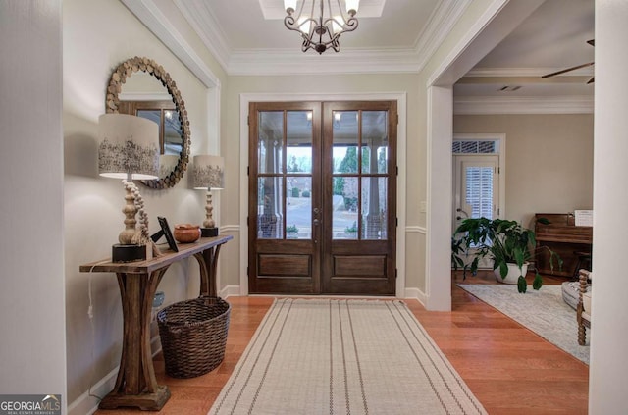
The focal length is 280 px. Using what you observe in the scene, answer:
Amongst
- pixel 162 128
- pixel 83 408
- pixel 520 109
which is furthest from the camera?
pixel 520 109

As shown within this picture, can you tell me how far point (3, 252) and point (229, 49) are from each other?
3.18m

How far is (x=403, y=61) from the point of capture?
319 centimetres

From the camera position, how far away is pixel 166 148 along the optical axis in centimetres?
215

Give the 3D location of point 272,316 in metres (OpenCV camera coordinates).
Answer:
(-0.40, 1.06, 2.76)

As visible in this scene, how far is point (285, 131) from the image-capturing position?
10.9ft

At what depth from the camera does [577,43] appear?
3037mm

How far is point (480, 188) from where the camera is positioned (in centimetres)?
457

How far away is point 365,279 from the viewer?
3312 millimetres

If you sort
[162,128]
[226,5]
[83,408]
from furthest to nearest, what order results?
1. [226,5]
2. [162,128]
3. [83,408]

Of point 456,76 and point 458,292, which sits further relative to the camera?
point 458,292

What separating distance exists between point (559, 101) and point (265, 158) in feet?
15.4

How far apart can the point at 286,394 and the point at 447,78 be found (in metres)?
2.95

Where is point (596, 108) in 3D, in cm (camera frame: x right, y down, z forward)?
(105, -37, 106)

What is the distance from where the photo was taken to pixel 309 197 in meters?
3.31

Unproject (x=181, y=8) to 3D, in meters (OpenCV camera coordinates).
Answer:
(-1.04, -1.55, 2.22)

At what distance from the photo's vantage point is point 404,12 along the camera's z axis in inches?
99.9

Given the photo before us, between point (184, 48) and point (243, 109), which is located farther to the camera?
point (243, 109)

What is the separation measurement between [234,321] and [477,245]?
386cm

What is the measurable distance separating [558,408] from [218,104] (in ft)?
11.5

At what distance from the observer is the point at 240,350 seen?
6.96ft

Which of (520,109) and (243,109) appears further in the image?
(520,109)

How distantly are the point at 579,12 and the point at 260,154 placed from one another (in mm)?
3267
